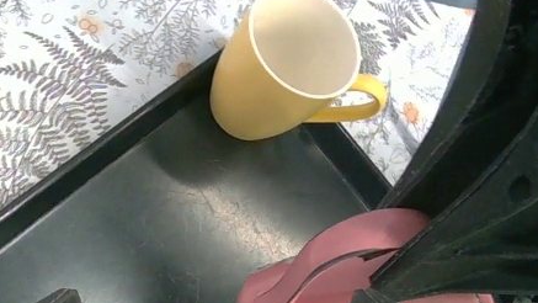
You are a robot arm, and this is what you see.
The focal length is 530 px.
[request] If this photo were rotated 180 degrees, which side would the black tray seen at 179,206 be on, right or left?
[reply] right
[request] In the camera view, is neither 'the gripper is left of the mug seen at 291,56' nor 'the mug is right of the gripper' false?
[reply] yes
